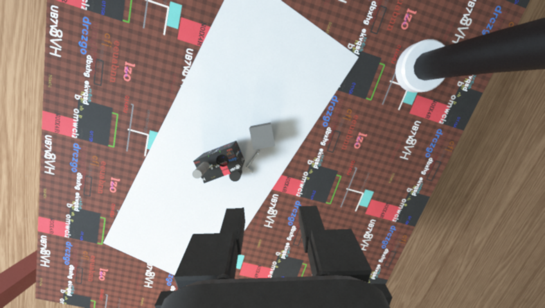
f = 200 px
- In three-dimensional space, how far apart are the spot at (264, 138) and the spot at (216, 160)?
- 3.7 in.
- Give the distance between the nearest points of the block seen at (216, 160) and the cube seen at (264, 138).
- 1.2 in.
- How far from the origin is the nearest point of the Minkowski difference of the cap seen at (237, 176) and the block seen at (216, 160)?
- 0.2 in.
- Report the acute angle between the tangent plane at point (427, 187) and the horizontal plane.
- 0°.
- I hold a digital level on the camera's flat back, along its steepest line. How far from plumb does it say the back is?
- 76°.
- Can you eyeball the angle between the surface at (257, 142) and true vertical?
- 90°.
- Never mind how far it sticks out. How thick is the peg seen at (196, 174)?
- 0.6 in.
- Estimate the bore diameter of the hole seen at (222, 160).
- 0.9 in.
